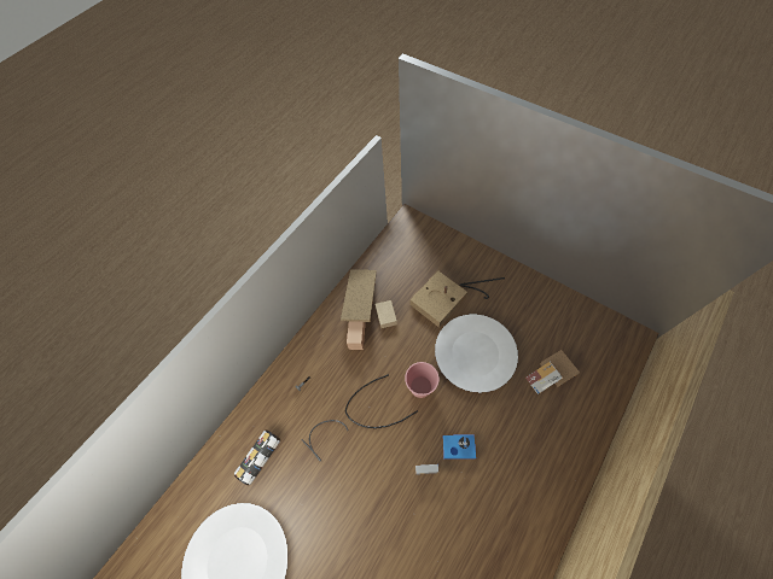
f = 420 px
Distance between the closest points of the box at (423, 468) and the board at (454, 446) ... 1 inch
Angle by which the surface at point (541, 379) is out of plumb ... 69°
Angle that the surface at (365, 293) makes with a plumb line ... 72°
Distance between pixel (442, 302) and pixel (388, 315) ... 7 inches
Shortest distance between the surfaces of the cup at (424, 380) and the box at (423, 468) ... 7 inches
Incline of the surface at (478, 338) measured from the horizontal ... 1°
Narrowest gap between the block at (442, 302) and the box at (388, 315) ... 2 inches
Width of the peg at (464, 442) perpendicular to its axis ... 1 inch
